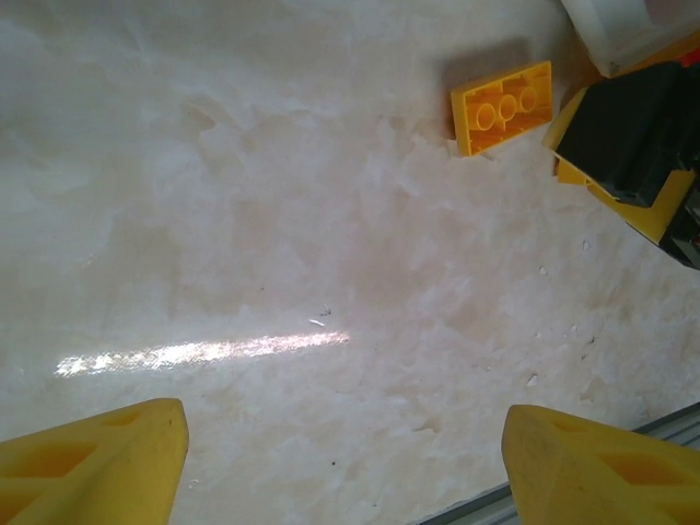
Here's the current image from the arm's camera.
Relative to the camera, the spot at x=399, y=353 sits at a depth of 0.26 metres.
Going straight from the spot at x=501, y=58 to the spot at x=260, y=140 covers 0.15 metres.
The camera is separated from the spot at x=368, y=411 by 0.26 metres.
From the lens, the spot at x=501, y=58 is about 0.24 metres away.
